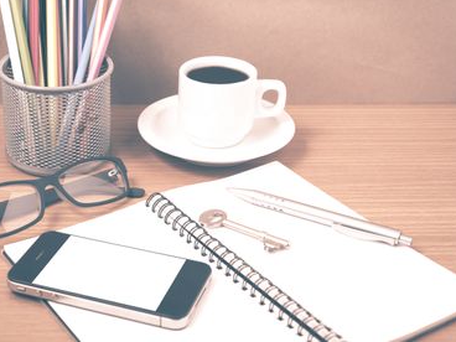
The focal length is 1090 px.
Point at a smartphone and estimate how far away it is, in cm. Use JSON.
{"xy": [112, 280], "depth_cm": 71.2}
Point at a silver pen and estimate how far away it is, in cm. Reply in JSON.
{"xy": [324, 217], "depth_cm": 77.8}
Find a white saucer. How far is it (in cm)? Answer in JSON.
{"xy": [184, 149], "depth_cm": 86.7}
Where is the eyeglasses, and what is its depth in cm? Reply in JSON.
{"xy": [36, 197], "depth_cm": 81.1}
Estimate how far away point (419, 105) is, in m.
0.991
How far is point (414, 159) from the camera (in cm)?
89.0
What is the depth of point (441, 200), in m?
0.829
